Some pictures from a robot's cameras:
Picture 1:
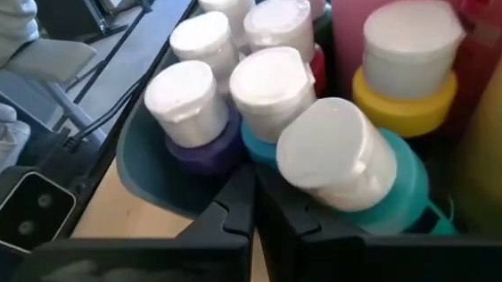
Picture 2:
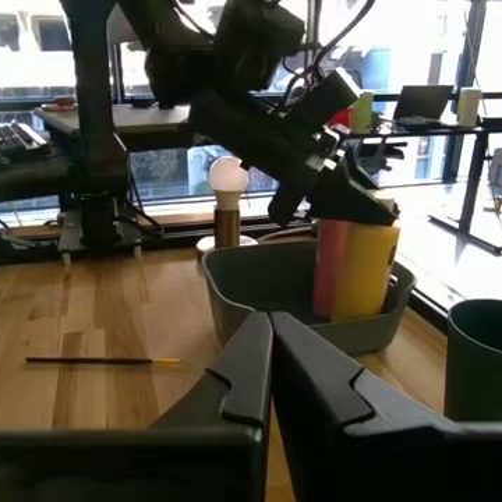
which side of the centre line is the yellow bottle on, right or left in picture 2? Right
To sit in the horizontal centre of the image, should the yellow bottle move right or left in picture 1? Left
